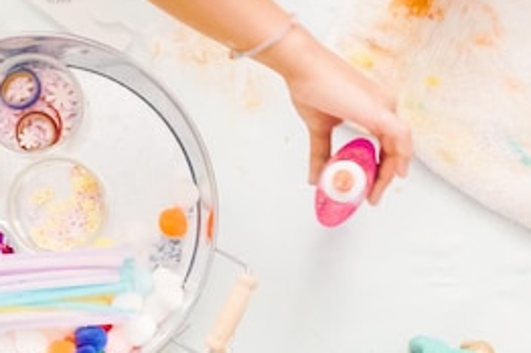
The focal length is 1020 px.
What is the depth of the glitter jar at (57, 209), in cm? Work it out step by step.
Endpoints: (8, 206), (106, 206)
Real span ≈ 10.4 cm
Apparent span = 106 - 8 = 98 px
Distance from the camera = focal length * real span / apparent span = 1020 * 10.4 / 98 = 108.2 cm
